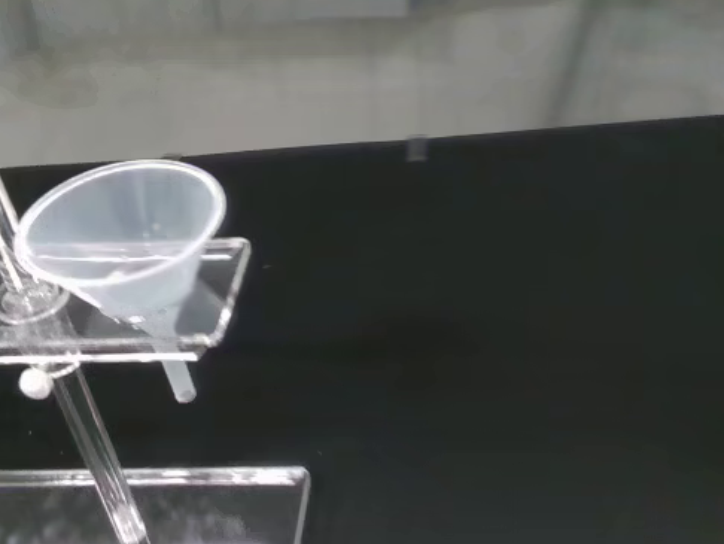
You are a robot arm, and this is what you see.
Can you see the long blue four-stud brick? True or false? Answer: false
